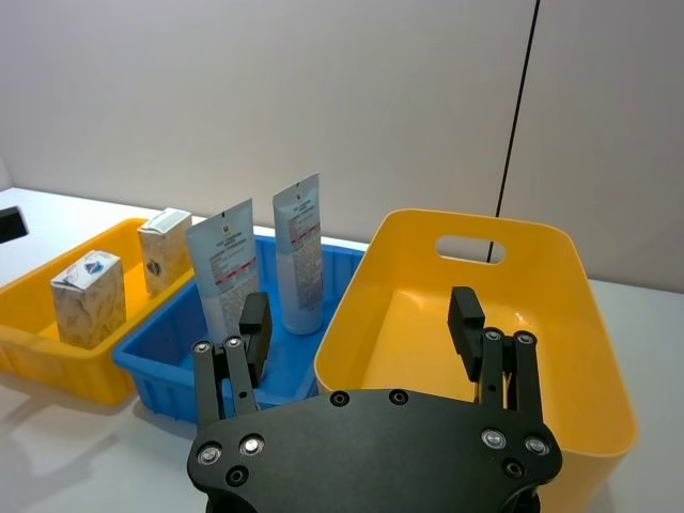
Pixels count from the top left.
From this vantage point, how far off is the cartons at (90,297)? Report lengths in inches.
I'd say 14 in.
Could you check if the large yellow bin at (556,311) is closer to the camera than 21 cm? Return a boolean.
False
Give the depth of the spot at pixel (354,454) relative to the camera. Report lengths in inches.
Close to 4 in.
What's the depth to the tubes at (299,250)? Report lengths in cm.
About 41 cm from the camera.
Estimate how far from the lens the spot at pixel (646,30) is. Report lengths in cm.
It's 45 cm away.
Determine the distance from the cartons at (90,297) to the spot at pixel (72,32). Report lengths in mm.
526 mm
